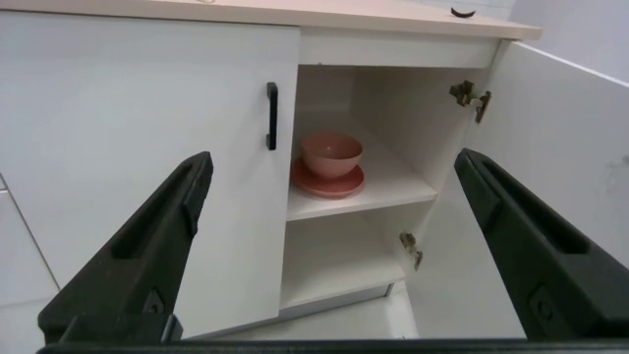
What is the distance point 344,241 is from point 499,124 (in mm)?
536

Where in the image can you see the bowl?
[331,153]

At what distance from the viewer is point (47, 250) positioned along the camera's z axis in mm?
495

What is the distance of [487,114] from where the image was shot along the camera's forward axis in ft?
2.020

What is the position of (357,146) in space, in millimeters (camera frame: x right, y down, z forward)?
(101, -87, 764)

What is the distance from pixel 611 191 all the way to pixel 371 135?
582mm

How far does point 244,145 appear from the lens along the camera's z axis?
0.497 m

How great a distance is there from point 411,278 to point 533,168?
18.07 inches

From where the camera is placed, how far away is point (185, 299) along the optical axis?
0.635 metres

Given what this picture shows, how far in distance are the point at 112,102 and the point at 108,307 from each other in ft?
1.380

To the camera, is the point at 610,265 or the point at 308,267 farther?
the point at 308,267

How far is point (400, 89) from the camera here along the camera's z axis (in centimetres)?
84.2

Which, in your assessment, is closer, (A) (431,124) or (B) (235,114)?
(B) (235,114)

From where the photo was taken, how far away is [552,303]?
0.078m

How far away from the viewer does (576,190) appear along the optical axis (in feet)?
1.672

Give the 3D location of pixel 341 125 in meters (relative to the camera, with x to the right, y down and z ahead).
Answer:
(0.084, -0.178, 1.006)

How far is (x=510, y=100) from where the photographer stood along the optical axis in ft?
1.881

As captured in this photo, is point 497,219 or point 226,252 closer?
point 497,219
